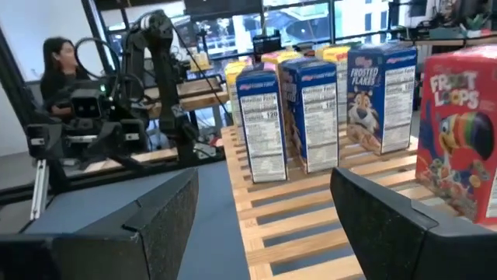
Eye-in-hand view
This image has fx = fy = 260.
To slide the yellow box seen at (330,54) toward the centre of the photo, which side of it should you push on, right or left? Right
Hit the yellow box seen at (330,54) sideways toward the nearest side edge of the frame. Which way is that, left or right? Right
